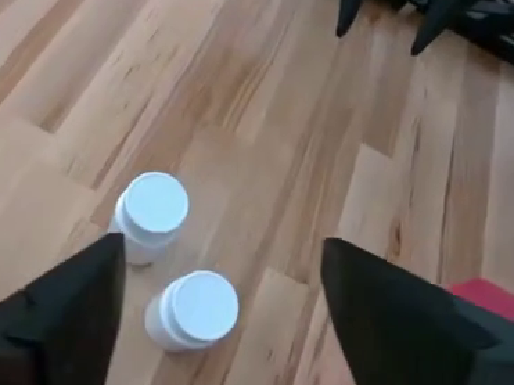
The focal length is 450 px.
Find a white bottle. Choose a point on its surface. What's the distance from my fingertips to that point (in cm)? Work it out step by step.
Where the fingertips would meet: pixel (232, 261), depth ≈ 11.0 cm
White bottle: pixel (191, 315), depth ≈ 22.9 cm
Forward = object depth - fingertip depth = 22.9 - 11.0 = 11.9 cm
Right of the fingertips ≈ -0.9 cm
Down from the fingertips ≈ 4.8 cm
Straight-line distance = √(forward² + right² + down²) = √(11.9² + (-0.9)² + 4.8²) = 12.9 cm
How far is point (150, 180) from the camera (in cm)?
25.1
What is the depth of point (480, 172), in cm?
41.8
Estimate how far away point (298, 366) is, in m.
0.304
